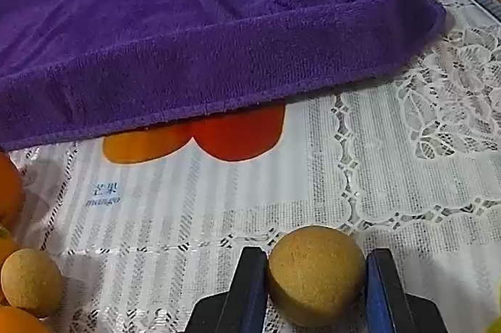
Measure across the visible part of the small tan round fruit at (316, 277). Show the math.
Physical size ≈ 2.7 cm
Edge pixels: (316, 225), (316, 327)
Apparent size = 327 - 225 = 102 px
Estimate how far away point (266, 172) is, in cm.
16.0
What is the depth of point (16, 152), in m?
0.190
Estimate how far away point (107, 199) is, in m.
0.163
